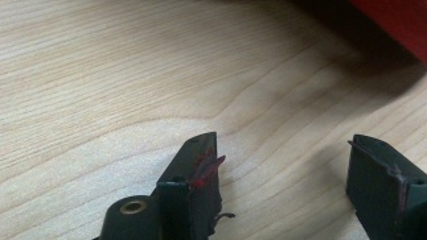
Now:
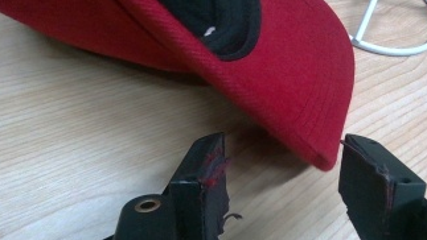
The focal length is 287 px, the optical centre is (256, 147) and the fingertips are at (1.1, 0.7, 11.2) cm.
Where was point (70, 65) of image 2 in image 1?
out of view
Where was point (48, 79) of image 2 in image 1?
out of view
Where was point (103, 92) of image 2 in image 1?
[154, 9]
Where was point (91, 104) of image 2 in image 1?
[140, 22]
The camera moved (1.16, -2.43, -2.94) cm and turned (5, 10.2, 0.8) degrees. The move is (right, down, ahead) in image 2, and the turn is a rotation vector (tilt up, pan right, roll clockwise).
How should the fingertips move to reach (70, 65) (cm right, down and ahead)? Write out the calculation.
Same point in image 1: out of view, so can't triangulate
Depth ≈ 17.1 cm
Right of the camera ≈ -11.2 cm
Down from the camera ≈ -5.0 cm
From the fingertips = (right, down, depth) − fingertips = (-11.2, -5.0, 17.1) − (1.1, 0.7, 11.2) = (-12.3, -5.7, 5.9) cm
Between the fingers? no
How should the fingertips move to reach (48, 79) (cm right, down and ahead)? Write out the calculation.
Same point in image 1: out of view, so can't triangulate
Depth ≈ 16.4 cm
Right of the camera = (x − centre x) × depth ÷ focal length = (48 − 256) × 16.4 ÷ 287 = -11.9 cm
Down from the camera = (y − centre y) × depth ÷ focal length = (79 − 147) × 16.4 ÷ 287 = -3.9 cm
From the fingertips = (right, down, depth) − fingertips = (-11.9, -3.9, 16.4) − (1.1, 0.7, 11.2) = (-13.0, -4.6, 5.2) cm
Between the fingers? no
